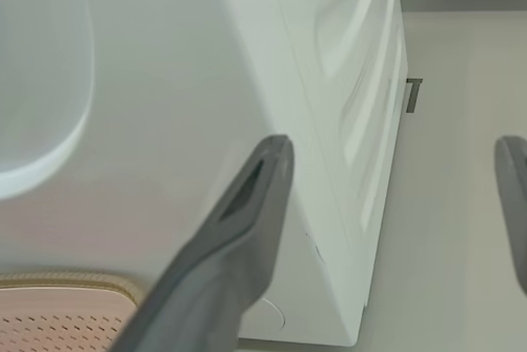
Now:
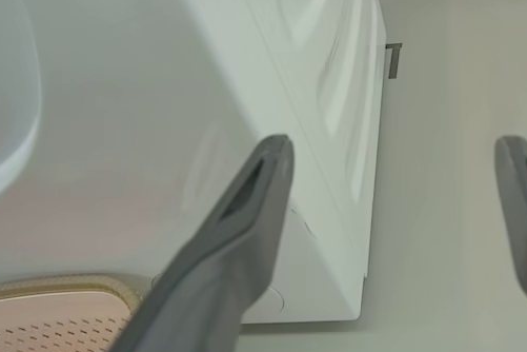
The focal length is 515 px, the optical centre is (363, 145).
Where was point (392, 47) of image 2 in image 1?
[413, 82]
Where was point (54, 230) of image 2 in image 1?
[79, 227]
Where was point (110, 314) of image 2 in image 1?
[117, 313]
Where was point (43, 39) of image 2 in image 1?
[102, 53]
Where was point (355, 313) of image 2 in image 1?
[352, 340]
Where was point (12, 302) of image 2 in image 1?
[27, 291]
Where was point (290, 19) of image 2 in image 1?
[324, 52]
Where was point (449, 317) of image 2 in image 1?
out of view
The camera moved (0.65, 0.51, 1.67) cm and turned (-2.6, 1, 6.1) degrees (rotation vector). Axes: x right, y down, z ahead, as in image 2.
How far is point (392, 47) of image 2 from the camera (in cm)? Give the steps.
Match in image 1: (413, 82)
Lens distortion: small
With the camera's turn undone = (413, 82) rotated by (2.6, -1, -6.1) degrees = (396, 54)
Shift in y = 54 - 47 = 7 px, too small to triangulate
Depth ≈ 72.8 cm
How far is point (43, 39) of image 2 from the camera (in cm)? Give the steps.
Match in image 1: (102, 53)
Lens distortion: small
With the camera's turn undone = (102, 53) rotated by (2.6, -1, -6.1) degrees = (79, 57)
Shift in x = 79 - 43 = 36 px
Pixels from centre = 79 - 363 = -284 px
Depth = (focal length * move right - pixels from centre * move ahead) / shift = (515 * 0.65 - (-284) * 1.67) / 36 = (334.75 - (-474.28)) / 36 = 809.03 / 36 = 22.5 cm
